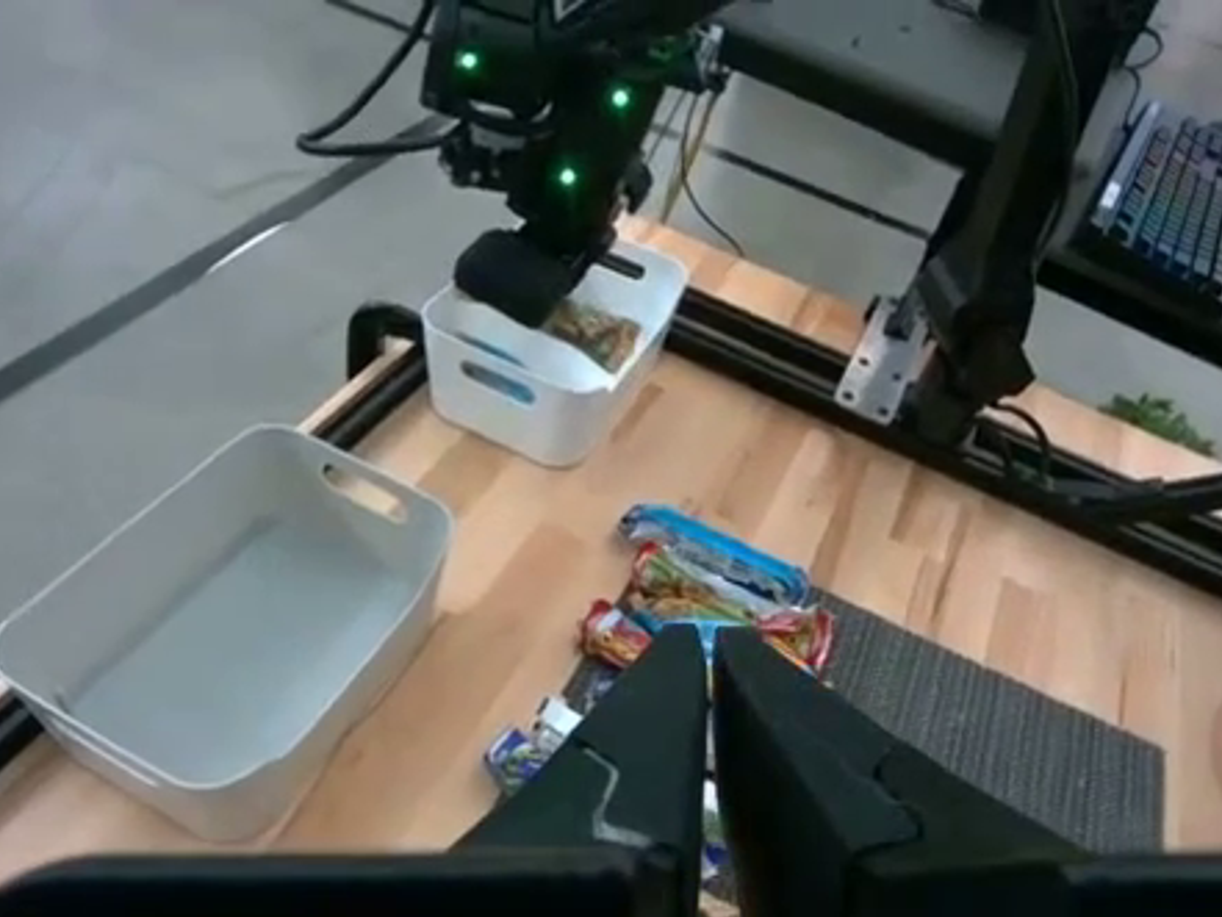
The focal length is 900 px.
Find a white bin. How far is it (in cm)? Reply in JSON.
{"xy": [220, 638], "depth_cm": 50.3}
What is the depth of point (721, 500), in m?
0.655
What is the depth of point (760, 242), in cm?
251.1
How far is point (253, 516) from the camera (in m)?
0.542
